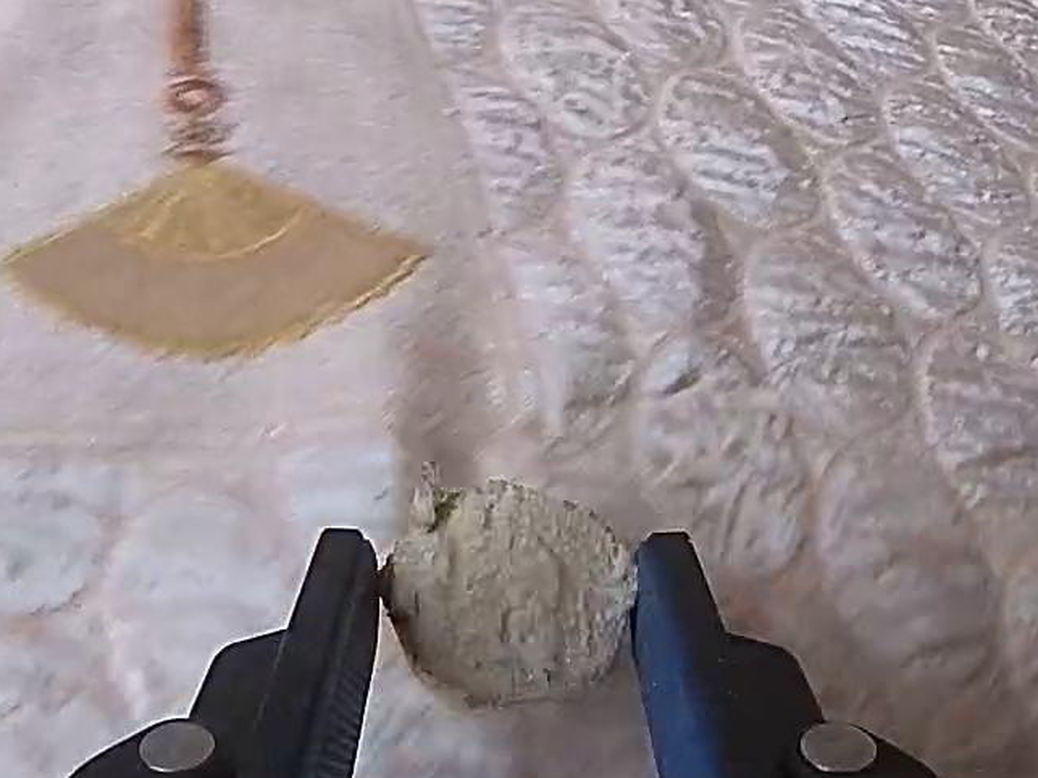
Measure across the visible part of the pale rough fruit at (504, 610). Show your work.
Actual size ~ 2.8 cm
Endpoints: (489, 706), (525, 485)
Apparent size = sqrt((525 - 489)**2 + (706 - 485)**2) = 224 px
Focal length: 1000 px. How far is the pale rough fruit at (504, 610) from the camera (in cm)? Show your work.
Depth = focal length * actual size / apparent size = 1000 * 2.8 / 224 = 12.5 cm
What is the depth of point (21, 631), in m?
0.132
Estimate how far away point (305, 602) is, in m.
0.103
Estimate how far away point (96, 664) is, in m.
0.131
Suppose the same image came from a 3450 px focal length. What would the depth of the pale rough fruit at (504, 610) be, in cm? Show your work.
Depth = focal length * actual size / apparent size = 3450 * 2.8 / 224 = 43.1 cm
